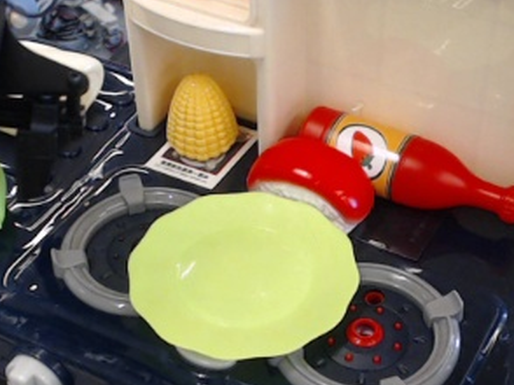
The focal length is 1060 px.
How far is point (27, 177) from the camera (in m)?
0.47
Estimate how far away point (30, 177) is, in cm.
47.1
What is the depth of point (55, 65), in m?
0.45
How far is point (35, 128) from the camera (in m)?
0.45
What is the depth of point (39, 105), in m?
0.45
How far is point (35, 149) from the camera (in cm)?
45.6
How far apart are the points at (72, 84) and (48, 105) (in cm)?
1.5
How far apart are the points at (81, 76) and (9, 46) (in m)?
0.03
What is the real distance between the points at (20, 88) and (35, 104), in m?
0.01
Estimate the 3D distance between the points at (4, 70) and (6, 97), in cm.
1.8
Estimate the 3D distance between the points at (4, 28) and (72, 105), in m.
0.04
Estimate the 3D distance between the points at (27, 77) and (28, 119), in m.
0.02
